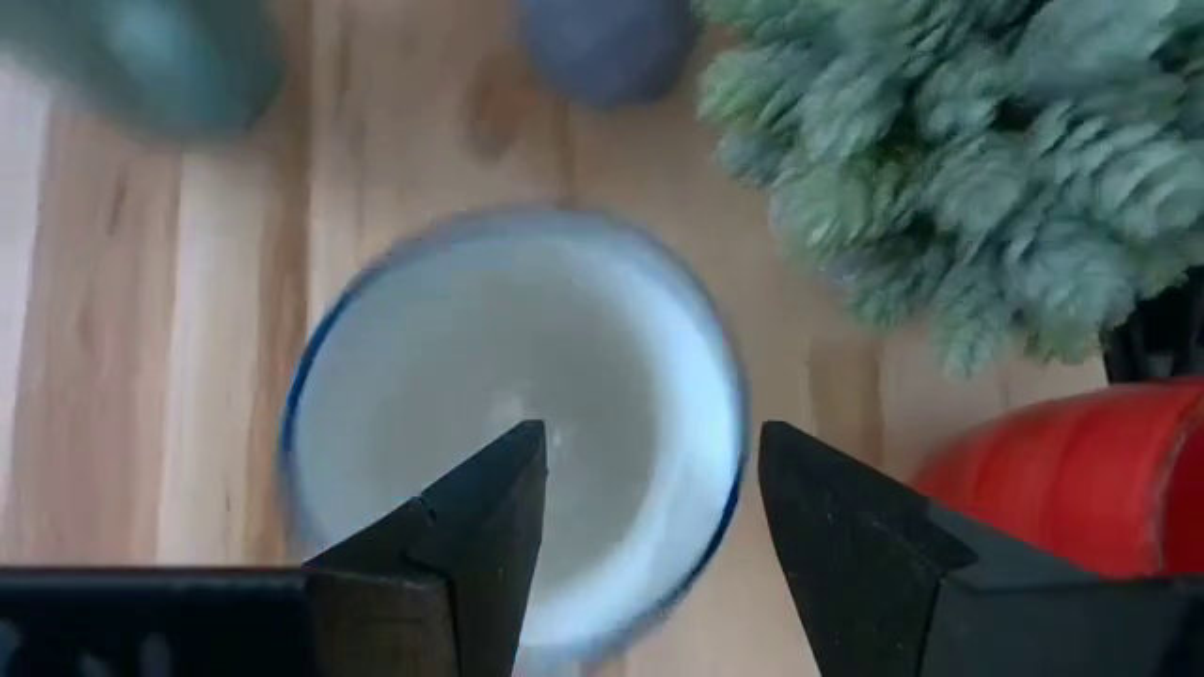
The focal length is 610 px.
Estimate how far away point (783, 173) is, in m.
0.161
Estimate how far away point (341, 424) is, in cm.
11.0
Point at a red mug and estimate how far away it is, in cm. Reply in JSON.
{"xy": [1077, 472], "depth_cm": 14.7}
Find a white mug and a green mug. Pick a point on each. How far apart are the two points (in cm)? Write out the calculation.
White mug: at (529, 316), depth ≈ 11.9 cm
Green mug: at (174, 62), depth ≈ 14.7 cm
Gap across the image ≈ 11.0 cm
Depth gap = 14.7 - 11.9 = 2.8 cm
Distance = √(gap across the image² + depth gap²) = √(11.0² + 2.8²) = 11.4 cm
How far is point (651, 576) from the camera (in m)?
0.113
